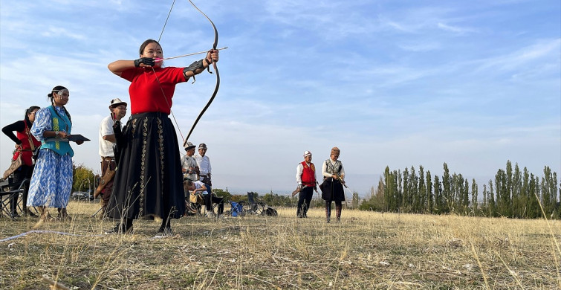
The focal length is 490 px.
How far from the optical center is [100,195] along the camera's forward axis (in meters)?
8.21

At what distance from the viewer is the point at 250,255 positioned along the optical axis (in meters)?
3.62

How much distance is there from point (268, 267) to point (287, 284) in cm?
45

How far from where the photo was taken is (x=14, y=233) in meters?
4.99

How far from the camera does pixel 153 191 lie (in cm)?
480

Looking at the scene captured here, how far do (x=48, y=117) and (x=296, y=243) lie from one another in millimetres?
4154

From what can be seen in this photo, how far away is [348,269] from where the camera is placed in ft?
10.8

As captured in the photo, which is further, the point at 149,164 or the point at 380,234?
the point at 380,234

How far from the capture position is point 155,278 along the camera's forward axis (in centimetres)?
283

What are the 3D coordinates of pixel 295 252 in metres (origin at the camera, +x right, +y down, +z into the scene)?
(0.12, 0.84, 3.83)

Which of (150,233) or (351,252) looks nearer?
(351,252)

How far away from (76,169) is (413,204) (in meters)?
21.8

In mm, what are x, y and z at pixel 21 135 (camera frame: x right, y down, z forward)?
(-4073, -146, 7703)

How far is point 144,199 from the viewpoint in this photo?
4.75 meters

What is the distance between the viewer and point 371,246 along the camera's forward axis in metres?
4.71

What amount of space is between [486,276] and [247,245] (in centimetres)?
186

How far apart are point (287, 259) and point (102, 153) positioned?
16.4 ft

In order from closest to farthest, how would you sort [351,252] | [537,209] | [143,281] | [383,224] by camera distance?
[143,281] → [351,252] → [383,224] → [537,209]

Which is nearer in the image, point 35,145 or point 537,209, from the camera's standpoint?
point 35,145

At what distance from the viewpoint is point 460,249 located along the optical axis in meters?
4.54

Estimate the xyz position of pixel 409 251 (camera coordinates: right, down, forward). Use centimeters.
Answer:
(116, 96, 439)

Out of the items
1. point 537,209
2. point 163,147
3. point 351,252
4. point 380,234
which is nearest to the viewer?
point 351,252

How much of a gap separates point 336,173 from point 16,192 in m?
6.15
